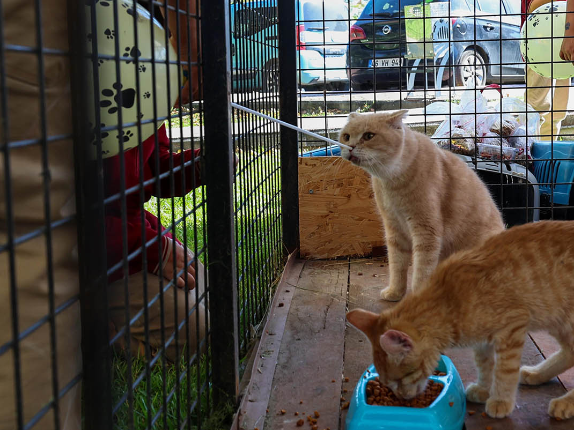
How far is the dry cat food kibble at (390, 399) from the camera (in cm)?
195.7
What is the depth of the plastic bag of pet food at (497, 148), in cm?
392.0
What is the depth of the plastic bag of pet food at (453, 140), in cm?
401.2
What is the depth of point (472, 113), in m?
3.969
